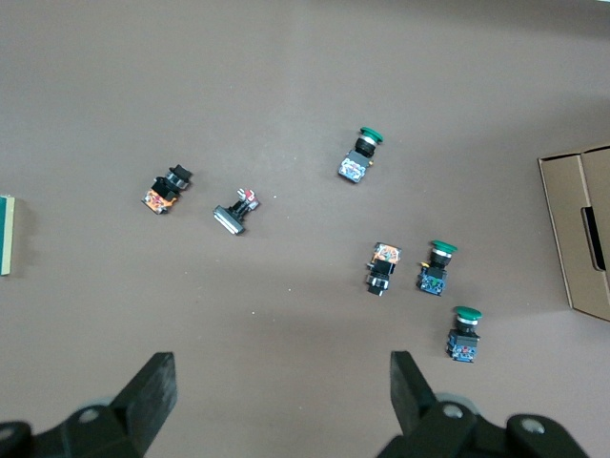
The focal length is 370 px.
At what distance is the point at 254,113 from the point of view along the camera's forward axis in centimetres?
55.9

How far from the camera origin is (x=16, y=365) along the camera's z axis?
1.899 ft

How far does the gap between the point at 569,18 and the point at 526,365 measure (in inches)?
21.05

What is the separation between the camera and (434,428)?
0.323ft

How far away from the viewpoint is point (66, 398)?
1.907 ft

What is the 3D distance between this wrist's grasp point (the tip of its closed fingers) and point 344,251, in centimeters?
41.1

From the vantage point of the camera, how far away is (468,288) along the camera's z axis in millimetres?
571

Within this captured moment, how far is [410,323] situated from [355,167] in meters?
0.256

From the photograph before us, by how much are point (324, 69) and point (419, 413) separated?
21.08 inches

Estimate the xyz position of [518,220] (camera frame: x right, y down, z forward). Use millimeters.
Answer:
(325, -15, 566)

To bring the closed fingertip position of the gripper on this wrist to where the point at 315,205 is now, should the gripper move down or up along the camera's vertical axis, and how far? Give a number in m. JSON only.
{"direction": "up", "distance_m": 0.098}

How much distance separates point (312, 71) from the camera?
556 millimetres

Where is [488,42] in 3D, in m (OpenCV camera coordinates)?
(0.274, -0.284, 0.553)

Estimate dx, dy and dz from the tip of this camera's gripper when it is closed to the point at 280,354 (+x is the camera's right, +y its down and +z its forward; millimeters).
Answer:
(-31, 134, 413)

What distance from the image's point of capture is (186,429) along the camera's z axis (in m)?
0.583

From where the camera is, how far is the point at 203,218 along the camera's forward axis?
1.859ft

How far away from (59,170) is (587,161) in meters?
0.748

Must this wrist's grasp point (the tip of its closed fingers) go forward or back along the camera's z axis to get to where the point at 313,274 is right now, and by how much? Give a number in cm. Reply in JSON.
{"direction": "forward", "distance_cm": 40.6}

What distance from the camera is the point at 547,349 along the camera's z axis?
0.575 m

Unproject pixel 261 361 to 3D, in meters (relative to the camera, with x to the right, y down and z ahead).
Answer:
(-0.072, 0.205, 0.577)

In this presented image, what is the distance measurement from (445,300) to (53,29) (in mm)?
728

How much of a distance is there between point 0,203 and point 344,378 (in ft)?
1.901
